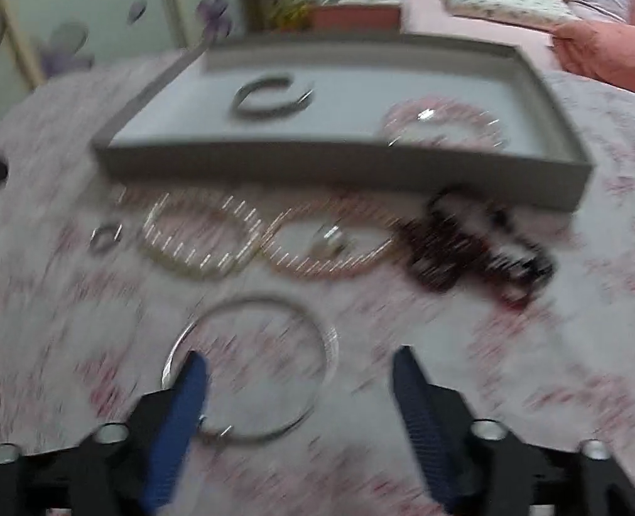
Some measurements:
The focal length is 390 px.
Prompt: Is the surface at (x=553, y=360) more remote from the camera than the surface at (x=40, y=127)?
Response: Nope.

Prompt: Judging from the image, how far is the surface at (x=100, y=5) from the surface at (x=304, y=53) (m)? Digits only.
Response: 1.124

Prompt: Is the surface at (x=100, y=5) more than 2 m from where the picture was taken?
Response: Nope.

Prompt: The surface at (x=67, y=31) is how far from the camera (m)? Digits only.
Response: 0.846

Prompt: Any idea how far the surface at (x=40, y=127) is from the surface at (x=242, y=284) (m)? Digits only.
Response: 0.394

